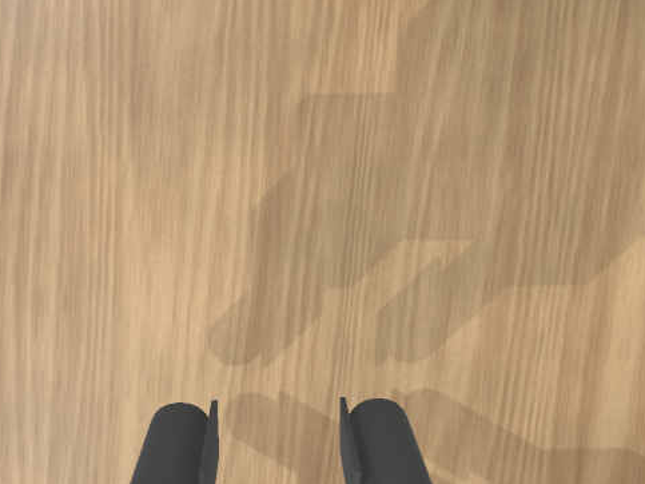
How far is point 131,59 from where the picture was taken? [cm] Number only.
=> 17.0
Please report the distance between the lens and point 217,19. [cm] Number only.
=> 17.0
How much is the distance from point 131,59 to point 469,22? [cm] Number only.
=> 7.6
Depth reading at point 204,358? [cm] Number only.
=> 18.3
